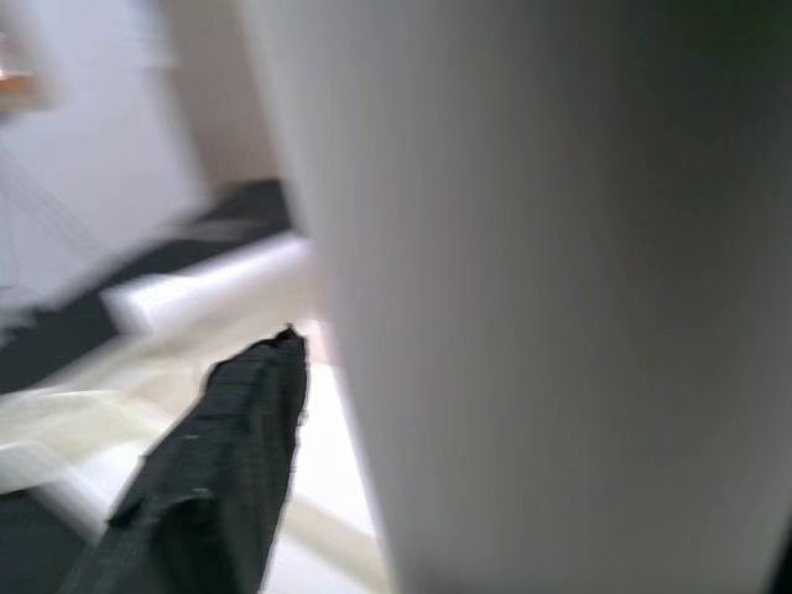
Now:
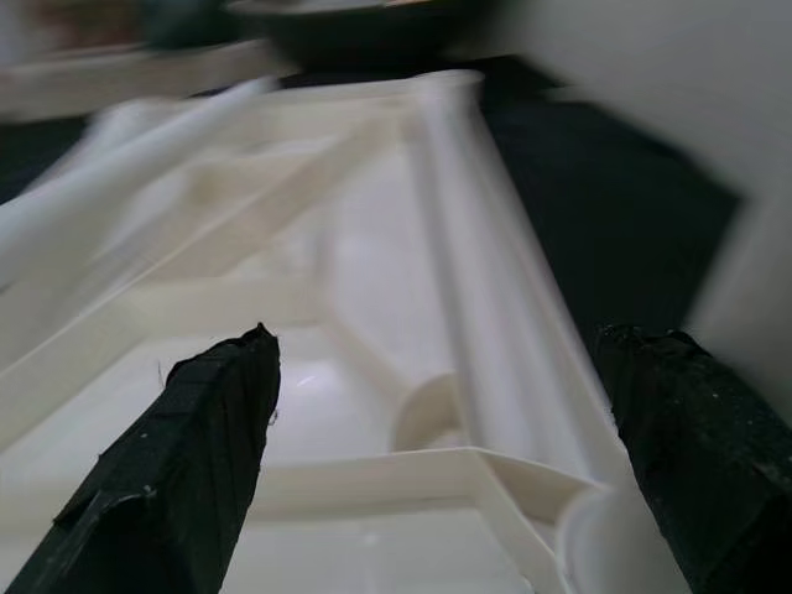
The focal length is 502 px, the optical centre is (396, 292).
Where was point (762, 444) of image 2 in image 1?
on the gripper
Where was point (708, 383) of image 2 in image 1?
on the gripper
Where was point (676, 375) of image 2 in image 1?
on the gripper
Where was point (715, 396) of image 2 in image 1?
on the gripper
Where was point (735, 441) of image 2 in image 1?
on the gripper
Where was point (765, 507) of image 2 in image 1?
on the gripper
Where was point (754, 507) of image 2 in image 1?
on the gripper
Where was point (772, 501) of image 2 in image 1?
on the gripper
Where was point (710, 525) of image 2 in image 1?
on the gripper
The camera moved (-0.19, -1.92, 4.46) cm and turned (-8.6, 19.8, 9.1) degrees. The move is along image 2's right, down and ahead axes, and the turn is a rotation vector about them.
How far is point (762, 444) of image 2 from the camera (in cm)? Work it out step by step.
In image 1: it moves with the camera, so can't triangulate
Depth ≈ 6.2 cm
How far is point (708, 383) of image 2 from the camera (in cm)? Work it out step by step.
In image 1: it moves with the camera, so can't triangulate
Depth ≈ 7.4 cm
